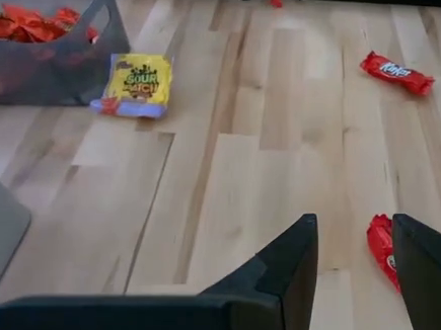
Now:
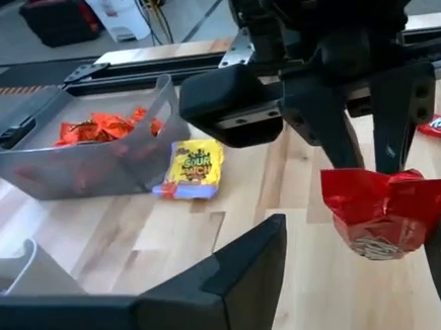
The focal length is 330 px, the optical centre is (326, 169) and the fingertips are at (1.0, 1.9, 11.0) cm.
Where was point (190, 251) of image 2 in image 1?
[138, 169]
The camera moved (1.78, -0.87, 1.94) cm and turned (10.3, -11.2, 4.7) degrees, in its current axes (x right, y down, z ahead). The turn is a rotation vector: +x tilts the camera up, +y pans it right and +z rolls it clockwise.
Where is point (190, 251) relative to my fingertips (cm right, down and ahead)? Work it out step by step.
In image 1: (138, 169)
Lens distortion: small
Without the rotation = (138, 169) rotated by (-10.3, 11.2, -4.7) degrees = (216, 239)
Shift in x = 216 − 190 = 26 px
Pixels from centre = 216 − 326 = -110 px
Depth = (focal length × move right − pixels from centre × move ahead) / shift = (330 × 1.78 − (-110) × 1.94) / 26 = (587.4 − (-213.4)) / 26 = 800.8 / 26 = 30.8 cm
Right of the camera = (x − centre x) × depth / focal length = (190 − 326) × 30.8 / 330 = -12.7 cm
Down from the camera = (y − centre y) × depth / focal length = (251 − 169) × 30.8 / 330 = 7.7 cm
Offset = (right, down, depth) − fingertips = (-12.7, 7.7, 30.8) − (1.0, 1.9, 11.0) = (-13.7, 5.8, 19.8) cm
If I closed now, would that point be between the fingertips? no
